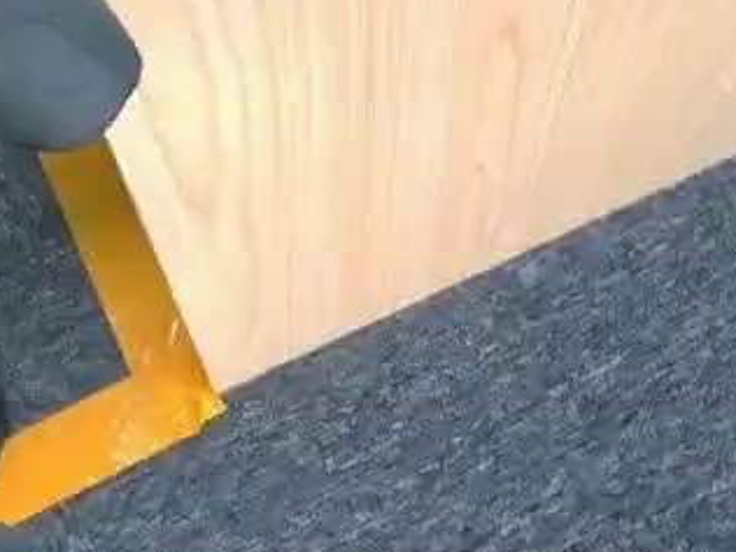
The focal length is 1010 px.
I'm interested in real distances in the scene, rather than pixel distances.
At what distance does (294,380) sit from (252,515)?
112 mm

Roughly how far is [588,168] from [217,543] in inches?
14.93

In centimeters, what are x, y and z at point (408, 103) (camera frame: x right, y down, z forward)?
(1.7, -8.8, 53.7)

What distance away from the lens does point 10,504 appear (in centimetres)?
75.2

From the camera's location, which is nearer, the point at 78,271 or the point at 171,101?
the point at 171,101

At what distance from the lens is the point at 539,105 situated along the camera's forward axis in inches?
24.39

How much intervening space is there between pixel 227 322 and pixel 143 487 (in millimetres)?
182

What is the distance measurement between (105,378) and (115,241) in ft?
0.406

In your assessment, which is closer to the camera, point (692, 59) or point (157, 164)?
point (157, 164)

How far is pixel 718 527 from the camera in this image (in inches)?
30.67

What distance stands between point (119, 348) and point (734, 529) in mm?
474

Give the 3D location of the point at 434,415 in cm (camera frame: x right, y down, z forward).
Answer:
(4.7, 10.8, 80.0)

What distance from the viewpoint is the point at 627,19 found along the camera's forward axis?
58.7 cm

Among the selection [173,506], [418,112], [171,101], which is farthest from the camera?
[173,506]

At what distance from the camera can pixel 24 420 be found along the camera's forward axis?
0.780 meters

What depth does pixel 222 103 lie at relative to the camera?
1.475 feet

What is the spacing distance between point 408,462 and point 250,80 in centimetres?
41.7

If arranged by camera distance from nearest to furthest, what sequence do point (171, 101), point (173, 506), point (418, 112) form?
point (171, 101) < point (418, 112) < point (173, 506)

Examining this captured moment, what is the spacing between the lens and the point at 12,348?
0.803 m

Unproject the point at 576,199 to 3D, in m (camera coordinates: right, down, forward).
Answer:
(0.147, -0.056, 0.805)

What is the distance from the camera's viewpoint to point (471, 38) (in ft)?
1.682

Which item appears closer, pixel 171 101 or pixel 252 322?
pixel 171 101

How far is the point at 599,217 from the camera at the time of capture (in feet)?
2.856
